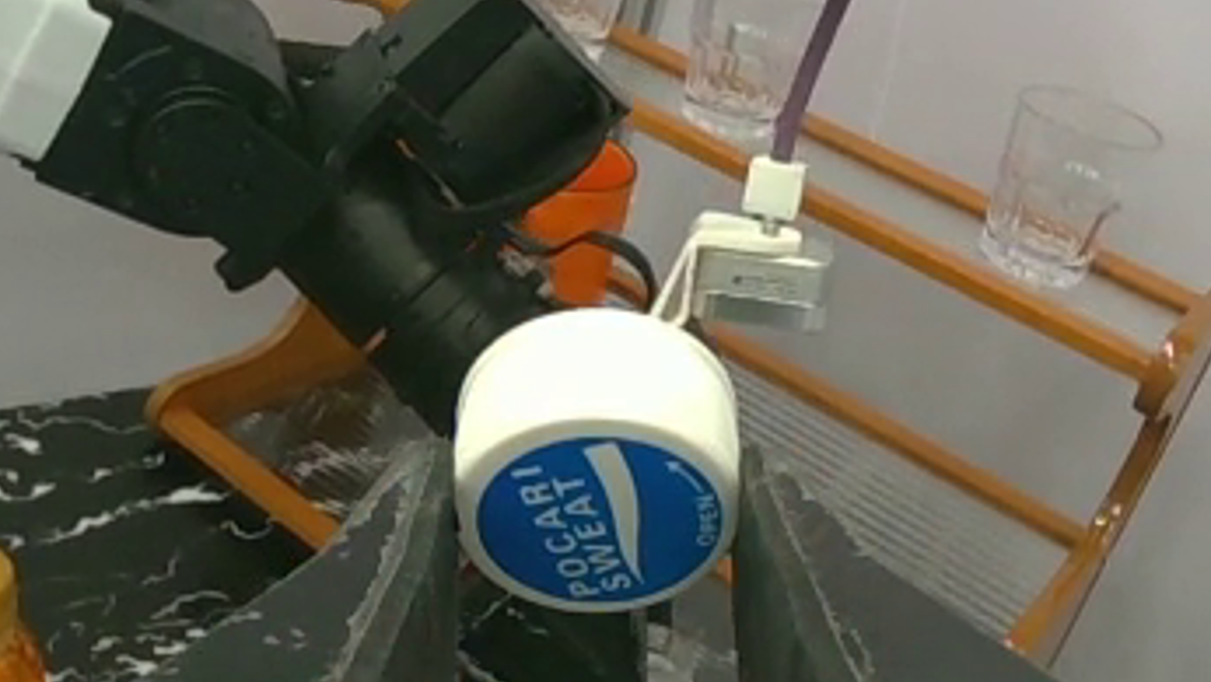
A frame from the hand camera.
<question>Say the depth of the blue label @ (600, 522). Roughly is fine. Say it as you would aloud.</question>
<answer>thirteen centimetres</answer>
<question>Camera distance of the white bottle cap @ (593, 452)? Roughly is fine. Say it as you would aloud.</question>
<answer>thirteen centimetres</answer>
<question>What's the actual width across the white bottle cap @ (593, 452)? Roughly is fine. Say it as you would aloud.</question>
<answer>three centimetres</answer>
